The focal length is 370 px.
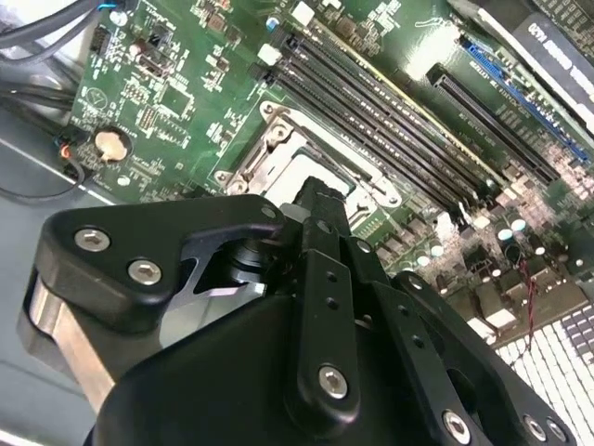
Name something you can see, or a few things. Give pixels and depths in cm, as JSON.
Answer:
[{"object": "cover", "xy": [269, 138], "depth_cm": 21.1}]

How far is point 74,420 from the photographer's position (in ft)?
0.54

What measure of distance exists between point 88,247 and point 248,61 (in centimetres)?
15.2

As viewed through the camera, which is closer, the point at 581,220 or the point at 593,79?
the point at 593,79

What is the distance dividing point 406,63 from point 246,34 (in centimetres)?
8.1

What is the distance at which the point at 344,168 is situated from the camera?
0.22 meters

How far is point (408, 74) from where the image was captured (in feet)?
0.61

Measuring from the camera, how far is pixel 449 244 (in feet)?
0.80

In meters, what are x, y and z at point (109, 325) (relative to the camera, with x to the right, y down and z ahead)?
(-0.034, 0.019, 0.068)

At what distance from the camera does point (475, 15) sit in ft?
0.38

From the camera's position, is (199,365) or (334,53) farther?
(334,53)

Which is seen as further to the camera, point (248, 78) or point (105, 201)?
point (105, 201)

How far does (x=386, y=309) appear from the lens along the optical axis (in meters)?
0.09

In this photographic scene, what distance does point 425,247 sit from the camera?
0.25 metres

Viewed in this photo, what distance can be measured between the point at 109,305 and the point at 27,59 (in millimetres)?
140

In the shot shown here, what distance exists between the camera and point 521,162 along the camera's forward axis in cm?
19.4

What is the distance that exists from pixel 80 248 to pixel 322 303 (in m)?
0.05

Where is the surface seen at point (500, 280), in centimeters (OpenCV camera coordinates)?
(14.1, 4.0, 25.1)
